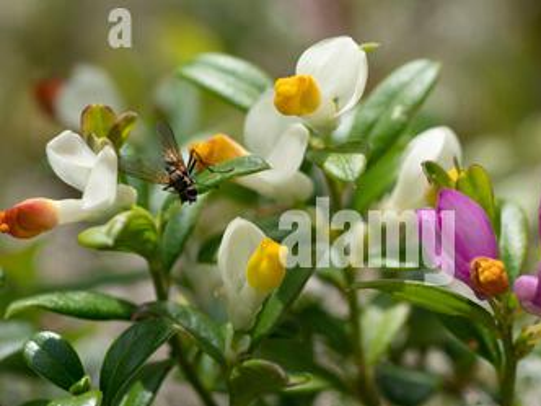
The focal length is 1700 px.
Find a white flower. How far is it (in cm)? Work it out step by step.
Position in the image: (248, 269)
Opposite edges: (245, 330), (250, 222)
Size in pixels = √((250 − 245)² + (330 − 222)²) = 108 px
Physical size ≈ 1.1 cm
Distance from the camera = focal length × physical size ÷ size in pixels = 1700 × 1.1 ÷ 108 = 17.3 cm
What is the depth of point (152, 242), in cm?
18.2
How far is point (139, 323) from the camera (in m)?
0.179
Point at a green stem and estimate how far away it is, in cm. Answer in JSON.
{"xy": [369, 379], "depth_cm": 20.5}
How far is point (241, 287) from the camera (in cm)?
17.8
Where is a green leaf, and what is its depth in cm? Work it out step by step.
Position in the image: (427, 297)
Opposite edges: (357, 282), (488, 313)
Size in pixels = √((488 − 357)² + (313 − 282)²) = 135 px
Physical size ≈ 1.4 cm
Distance from the camera = focal length × physical size ÷ size in pixels = 1700 × 1.4 ÷ 135 = 17.6 cm
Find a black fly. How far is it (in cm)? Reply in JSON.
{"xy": [170, 167], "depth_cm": 18.1}
